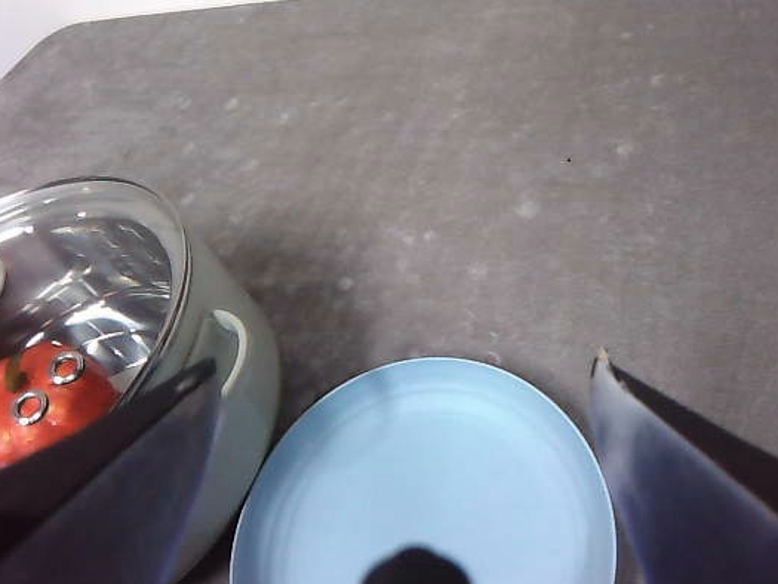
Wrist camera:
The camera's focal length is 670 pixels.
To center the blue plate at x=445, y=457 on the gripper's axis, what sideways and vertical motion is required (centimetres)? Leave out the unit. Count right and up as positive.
[2.3, -17.9]
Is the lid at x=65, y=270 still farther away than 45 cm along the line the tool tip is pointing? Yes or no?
no
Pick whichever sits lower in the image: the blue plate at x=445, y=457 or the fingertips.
the blue plate at x=445, y=457
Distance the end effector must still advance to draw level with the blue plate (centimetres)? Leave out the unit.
19.9
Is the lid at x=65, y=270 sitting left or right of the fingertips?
left
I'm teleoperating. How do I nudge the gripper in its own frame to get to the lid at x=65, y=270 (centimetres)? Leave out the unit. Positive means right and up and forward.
[-22.1, -10.0, 28.7]
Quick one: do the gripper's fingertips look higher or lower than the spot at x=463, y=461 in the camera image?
higher
